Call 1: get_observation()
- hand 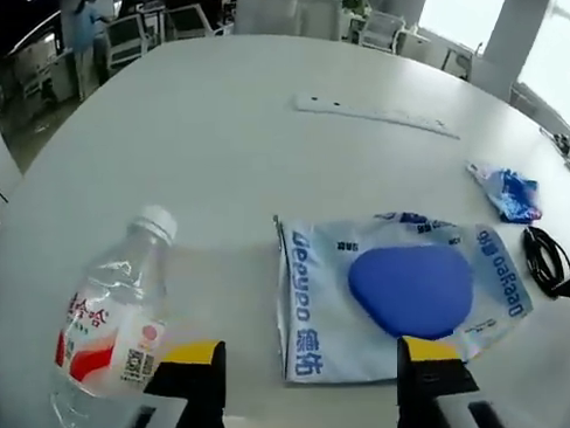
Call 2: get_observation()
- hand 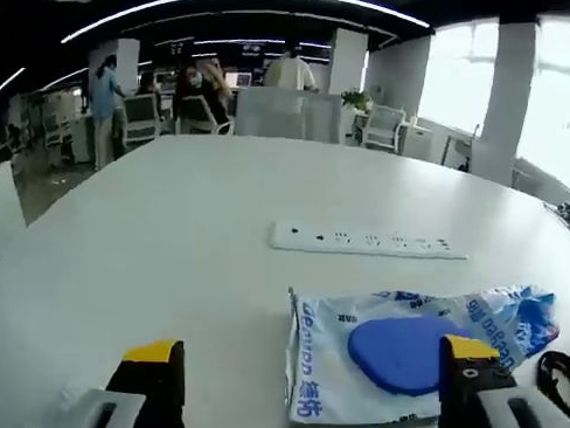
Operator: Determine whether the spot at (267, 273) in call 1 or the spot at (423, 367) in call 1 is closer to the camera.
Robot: the spot at (423, 367) in call 1
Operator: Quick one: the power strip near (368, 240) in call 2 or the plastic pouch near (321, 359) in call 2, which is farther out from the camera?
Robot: I'd go with the power strip.
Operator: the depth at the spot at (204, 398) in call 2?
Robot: Depth: 0.126 m.
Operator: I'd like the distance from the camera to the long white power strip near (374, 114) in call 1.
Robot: 0.331 m or so.
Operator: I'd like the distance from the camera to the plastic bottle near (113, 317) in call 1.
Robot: I'd estimate 0.087 m.
